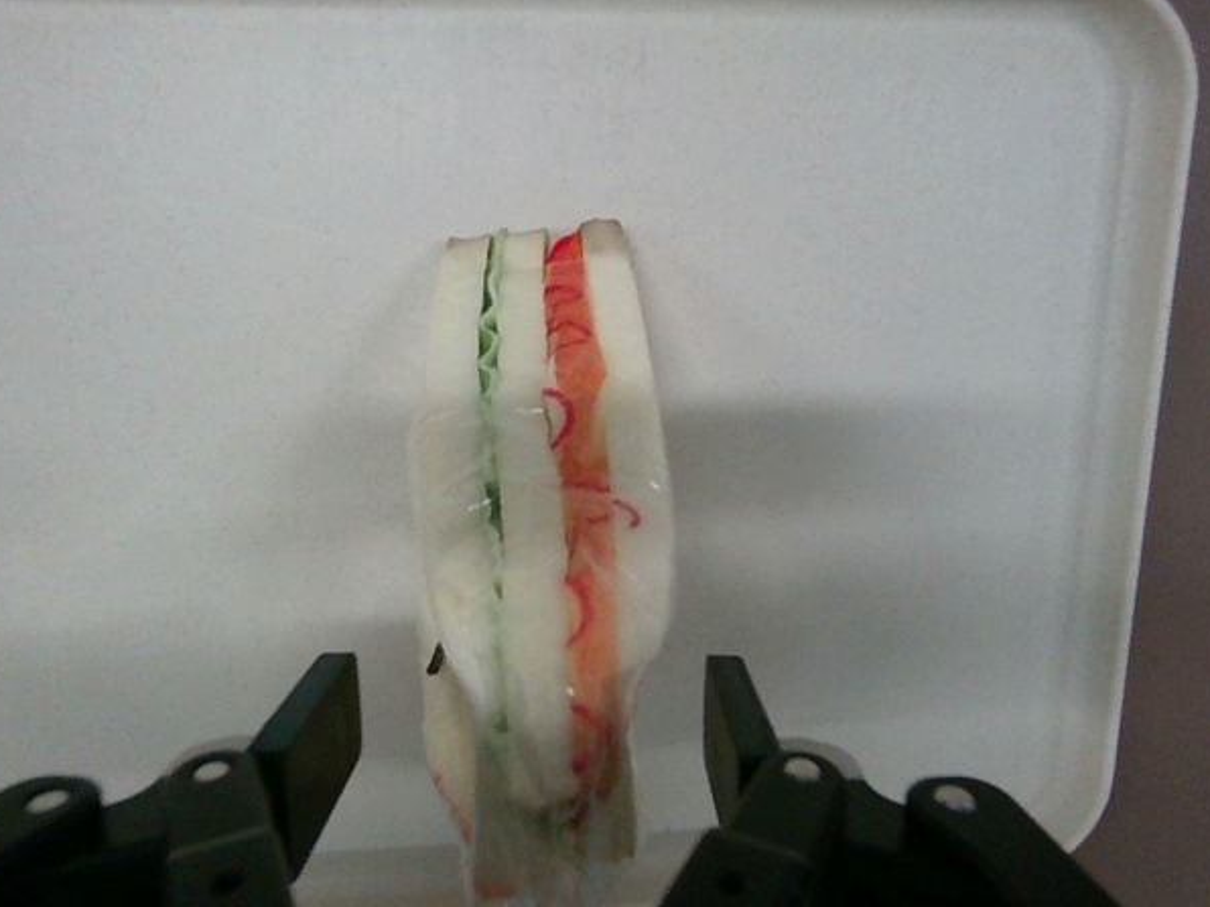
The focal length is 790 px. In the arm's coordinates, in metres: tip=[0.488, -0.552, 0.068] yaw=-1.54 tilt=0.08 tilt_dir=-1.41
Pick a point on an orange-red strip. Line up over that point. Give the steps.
Orange-red strip: at (587, 465)
Where the gripper would land: (535, 682)
Gap right in the image ≈ 0.011 m
Gap up in the image ≈ 0.047 m
Image right, in the arm's axes = (cos(yaw), sin(yaw)) = (cos(-1.54), sin(-1.54)) = (0.031, -1.000)
Image up, in the arm's axes = (-sin(yaw), cos(yaw)) = (1.000, 0.031)
Move = gap right × image right + gap up × image up = 0.011 × (0.031, -1.000) + 0.047 × (1.000, 0.031) = (0.047, -0.010) m
Target = tip + move = (0.488, -0.552) + (0.047, -0.010) = (0.535, -0.562) m
Distance to move = √(0.047² + (-0.010)²) = 0.048 m
Lined up before moving (within 0.02 m)? 0.048 ≥ 0.02, so no
